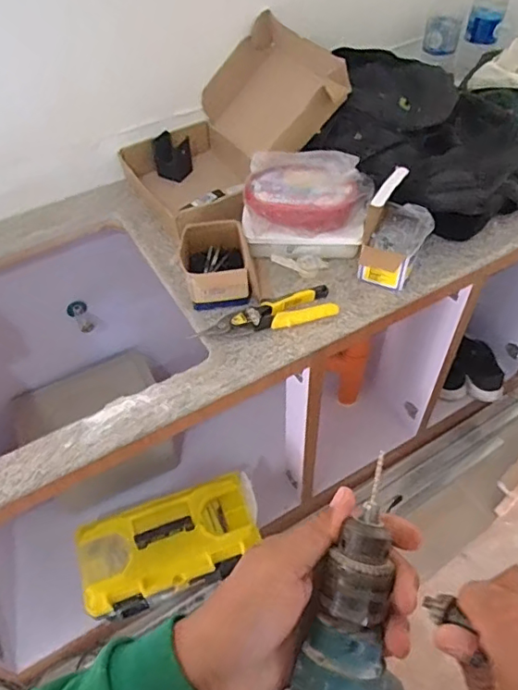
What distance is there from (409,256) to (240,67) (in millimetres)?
511

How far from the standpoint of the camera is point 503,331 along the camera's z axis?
1573 mm

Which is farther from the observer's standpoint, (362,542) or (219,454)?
(219,454)

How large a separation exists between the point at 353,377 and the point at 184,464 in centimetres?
54.9

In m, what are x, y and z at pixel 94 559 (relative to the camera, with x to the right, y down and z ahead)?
(-0.359, 0.468, 1.180)

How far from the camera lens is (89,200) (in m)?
1.072

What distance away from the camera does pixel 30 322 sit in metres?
1.176

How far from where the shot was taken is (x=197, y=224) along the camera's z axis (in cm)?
90.6

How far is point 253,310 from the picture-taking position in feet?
2.797

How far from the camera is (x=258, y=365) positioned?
2.696 ft

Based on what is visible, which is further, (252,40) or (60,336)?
(60,336)

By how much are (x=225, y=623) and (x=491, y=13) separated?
135.2 centimetres

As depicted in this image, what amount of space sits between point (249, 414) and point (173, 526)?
40.0cm

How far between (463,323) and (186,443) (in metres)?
0.793

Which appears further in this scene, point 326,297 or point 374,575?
point 326,297

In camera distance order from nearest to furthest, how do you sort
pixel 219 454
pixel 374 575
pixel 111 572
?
1. pixel 374 575
2. pixel 111 572
3. pixel 219 454

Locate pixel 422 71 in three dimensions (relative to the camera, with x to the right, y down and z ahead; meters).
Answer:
(0.285, -0.476, 0.941)

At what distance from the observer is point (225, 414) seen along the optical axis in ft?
4.903

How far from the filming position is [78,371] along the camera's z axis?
4.393 ft

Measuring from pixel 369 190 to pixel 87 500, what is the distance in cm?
106.3

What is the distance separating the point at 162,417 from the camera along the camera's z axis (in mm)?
765

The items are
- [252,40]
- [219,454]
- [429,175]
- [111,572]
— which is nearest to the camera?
[429,175]

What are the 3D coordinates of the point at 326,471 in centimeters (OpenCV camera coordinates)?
(20.9, 39.3, 168.2)
